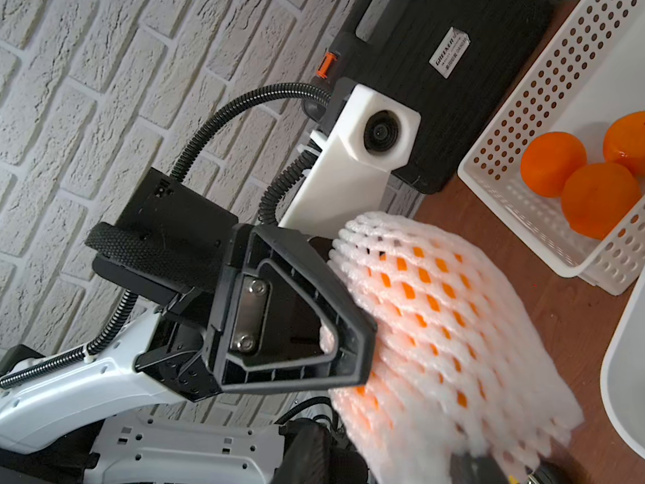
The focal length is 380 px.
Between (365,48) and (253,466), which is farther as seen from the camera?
(365,48)

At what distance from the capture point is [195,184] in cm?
69.5

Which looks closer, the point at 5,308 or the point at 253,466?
the point at 253,466

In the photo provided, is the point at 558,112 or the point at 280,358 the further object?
the point at 558,112

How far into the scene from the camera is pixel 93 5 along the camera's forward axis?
58.4 centimetres

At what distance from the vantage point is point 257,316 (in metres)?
0.17

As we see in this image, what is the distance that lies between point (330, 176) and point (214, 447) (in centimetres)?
40.6

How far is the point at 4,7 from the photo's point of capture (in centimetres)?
56.7

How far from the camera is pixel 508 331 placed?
4.03 inches

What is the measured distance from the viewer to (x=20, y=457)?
399mm

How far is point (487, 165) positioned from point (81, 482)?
22.39 inches

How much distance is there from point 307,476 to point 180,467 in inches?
17.86

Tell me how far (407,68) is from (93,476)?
601 mm

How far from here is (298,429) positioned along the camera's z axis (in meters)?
0.53

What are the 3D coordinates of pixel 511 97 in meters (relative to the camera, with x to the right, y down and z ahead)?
(0.250, -0.179, 0.464)

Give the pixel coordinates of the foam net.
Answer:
(459, 318)

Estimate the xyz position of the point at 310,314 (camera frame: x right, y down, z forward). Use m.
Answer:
(-0.004, 0.030, 0.178)

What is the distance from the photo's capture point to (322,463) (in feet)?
0.33
